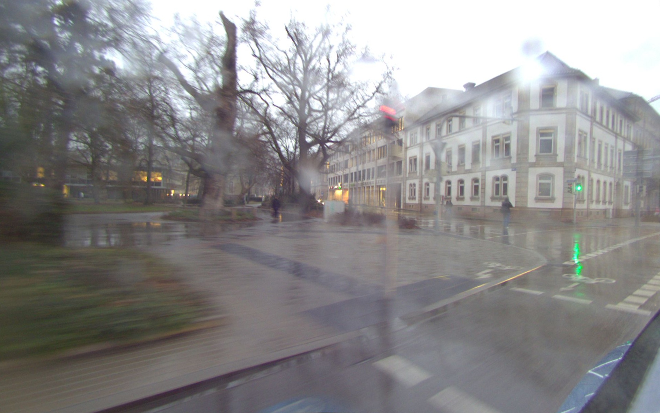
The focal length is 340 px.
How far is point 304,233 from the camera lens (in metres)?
13.7

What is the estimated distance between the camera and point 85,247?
642 cm

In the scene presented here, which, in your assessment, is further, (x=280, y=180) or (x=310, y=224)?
(x=280, y=180)

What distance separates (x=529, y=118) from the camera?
29.8 metres

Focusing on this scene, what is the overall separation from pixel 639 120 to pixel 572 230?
90.5ft

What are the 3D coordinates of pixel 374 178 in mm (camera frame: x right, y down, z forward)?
(9447, -4579, 65990)

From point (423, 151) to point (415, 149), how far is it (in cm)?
237

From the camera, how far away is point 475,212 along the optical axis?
36567 mm

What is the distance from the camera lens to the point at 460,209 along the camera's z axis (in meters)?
39.3

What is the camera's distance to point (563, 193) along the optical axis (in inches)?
1142

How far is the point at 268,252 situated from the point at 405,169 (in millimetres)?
46891

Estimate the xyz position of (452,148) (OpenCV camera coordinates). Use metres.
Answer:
(15.28, -6.28, 41.21)

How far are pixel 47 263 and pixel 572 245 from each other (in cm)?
3449

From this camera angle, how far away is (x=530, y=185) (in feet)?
97.7

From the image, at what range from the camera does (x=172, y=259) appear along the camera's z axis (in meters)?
7.47

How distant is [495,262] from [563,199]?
84.3 feet

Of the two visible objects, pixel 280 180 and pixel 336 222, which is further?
pixel 280 180

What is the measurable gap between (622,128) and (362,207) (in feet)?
121

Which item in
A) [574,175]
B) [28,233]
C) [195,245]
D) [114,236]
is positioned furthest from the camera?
[574,175]

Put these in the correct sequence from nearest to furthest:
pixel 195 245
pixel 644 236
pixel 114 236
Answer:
pixel 114 236 → pixel 195 245 → pixel 644 236

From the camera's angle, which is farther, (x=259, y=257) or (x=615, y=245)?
(x=615, y=245)

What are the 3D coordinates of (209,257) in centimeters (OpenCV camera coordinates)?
(-273, 124, 799)

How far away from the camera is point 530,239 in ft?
97.9
